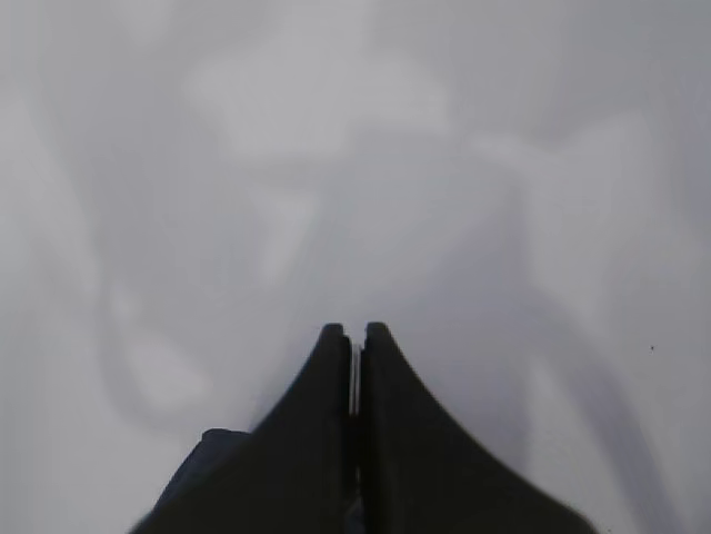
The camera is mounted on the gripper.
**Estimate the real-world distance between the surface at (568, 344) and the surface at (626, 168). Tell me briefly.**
About 76 millimeters apart.

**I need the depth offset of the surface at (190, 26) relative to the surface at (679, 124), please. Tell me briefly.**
By about 87 millimeters.

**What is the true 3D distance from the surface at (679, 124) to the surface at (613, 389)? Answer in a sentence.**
My estimate is 110 millimeters.

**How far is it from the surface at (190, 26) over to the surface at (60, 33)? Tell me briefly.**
Around 96 millimeters, point to point.

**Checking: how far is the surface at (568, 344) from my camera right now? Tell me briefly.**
Close to 221 millimeters.

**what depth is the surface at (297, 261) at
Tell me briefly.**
Depth: 269 millimeters.

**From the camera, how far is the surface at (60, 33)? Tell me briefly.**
340 millimeters.

